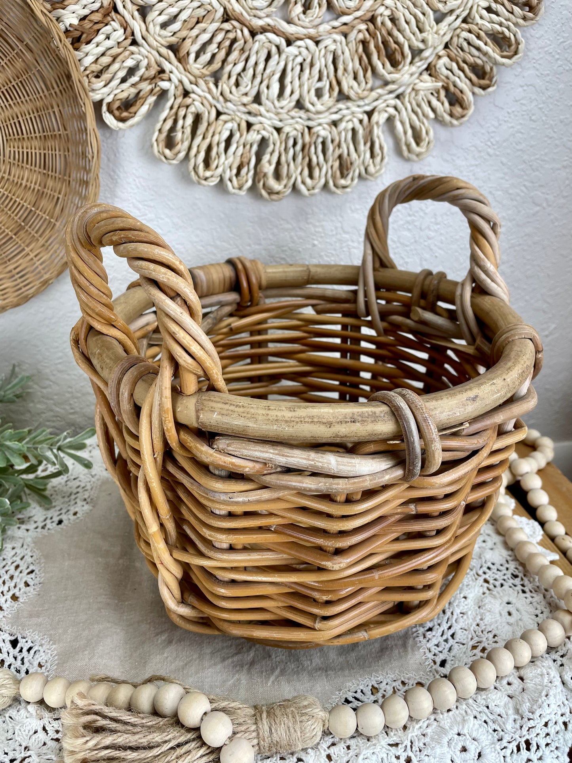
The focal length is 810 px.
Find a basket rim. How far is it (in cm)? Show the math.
Pixel: (333, 414)
Edge pixels: (101, 375), (531, 368)
Span in pixels = √((531 − 101)² + (375 − 368)²) = 430 px
Real span ≈ 22.6 cm
Distance from the camera = focal length × real span ÷ span in pixels = 810 × 22.6 ÷ 430 = 42.6 cm
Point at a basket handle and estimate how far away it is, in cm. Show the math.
Pixel: (152, 280)
Edge pixels: (75, 214), (226, 391)
Span in pixels = √((226 − 75)² + (391 − 214)²) = 233 px
Real span ≈ 11.6 cm
Distance from the camera = focal length × real span ÷ span in pixels = 810 × 11.6 ÷ 233 = 40.3 cm
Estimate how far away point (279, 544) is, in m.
0.452
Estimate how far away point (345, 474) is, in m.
0.414
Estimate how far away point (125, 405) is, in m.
0.439
